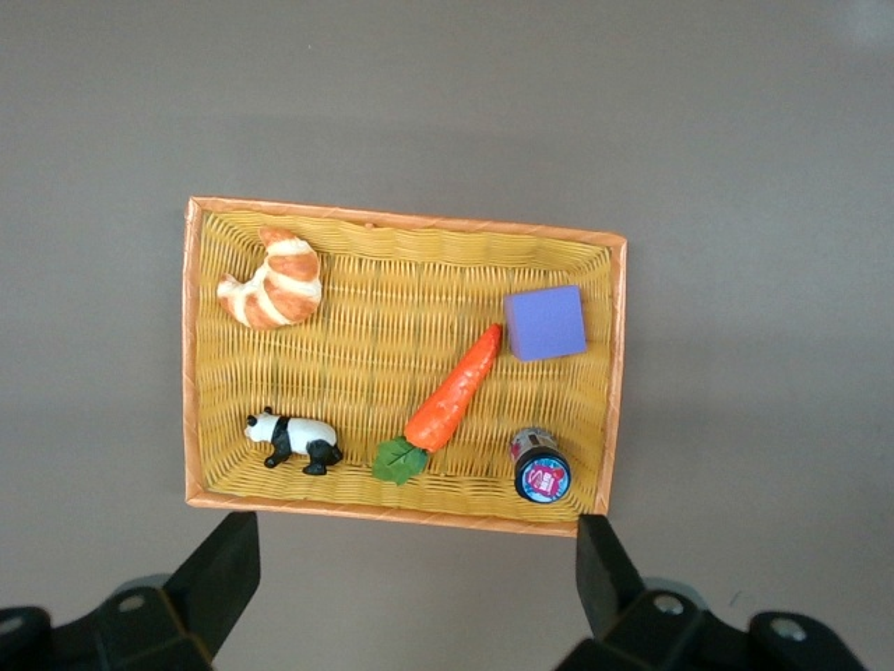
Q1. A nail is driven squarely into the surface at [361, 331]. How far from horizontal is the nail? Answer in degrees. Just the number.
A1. 89

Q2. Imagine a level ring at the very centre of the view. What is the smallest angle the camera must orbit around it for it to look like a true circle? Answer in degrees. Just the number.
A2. 5

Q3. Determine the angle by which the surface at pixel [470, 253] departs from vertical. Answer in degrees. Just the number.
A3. 25

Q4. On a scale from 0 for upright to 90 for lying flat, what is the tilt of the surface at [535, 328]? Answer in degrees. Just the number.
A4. 88

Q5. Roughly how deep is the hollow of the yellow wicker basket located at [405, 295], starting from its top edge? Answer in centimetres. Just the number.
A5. 6.4

